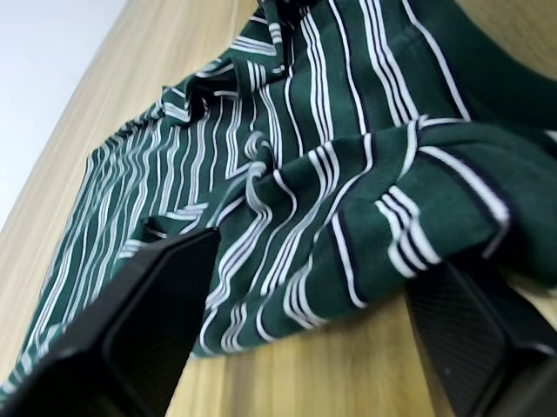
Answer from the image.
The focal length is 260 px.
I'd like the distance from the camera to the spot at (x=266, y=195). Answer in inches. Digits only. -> 4.6
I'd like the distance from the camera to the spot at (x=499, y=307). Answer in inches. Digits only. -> 2.1
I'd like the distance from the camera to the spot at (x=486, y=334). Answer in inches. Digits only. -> 2.1
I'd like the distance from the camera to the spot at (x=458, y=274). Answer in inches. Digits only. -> 2.4
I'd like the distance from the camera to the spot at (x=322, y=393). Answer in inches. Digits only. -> 3.7
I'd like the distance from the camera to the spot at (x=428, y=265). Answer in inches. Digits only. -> 2.5
